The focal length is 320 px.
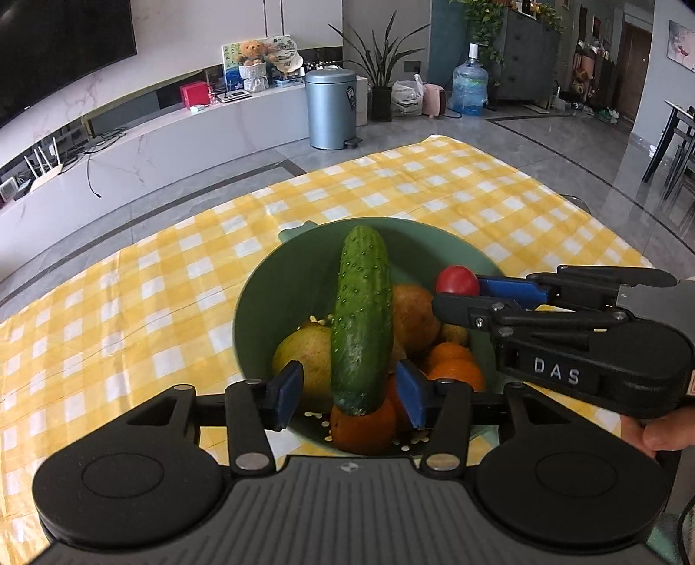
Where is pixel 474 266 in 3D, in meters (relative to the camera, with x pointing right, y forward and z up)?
(0.099, 0.244, 0.019)

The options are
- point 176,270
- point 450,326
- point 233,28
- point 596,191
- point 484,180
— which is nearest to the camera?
point 450,326

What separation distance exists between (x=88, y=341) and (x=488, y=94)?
2.84m

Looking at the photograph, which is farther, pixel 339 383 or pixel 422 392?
pixel 339 383

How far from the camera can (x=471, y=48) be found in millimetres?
1753

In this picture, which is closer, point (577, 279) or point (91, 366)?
point (577, 279)

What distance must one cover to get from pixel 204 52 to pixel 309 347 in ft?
5.74

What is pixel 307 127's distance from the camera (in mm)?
1579

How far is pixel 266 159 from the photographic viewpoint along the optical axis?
1470 millimetres

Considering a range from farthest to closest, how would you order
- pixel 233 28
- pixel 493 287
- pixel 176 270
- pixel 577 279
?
pixel 233 28
pixel 176 270
pixel 493 287
pixel 577 279

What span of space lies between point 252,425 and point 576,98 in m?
5.20

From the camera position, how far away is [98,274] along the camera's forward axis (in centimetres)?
34.2

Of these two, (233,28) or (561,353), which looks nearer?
(561,353)

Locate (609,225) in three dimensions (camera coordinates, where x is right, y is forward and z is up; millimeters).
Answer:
(1269, 1176, 318)

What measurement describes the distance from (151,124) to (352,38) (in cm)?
129.7

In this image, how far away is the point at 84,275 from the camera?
342 mm

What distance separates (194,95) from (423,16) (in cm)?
167.7

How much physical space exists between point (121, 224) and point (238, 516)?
1.52m

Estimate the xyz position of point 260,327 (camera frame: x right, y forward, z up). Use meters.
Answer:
(-0.061, 0.217, -0.026)

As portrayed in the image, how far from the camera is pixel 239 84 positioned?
1.39m

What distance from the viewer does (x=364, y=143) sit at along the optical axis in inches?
62.23

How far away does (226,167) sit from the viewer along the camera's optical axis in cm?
142.4

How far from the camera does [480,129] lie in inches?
73.17
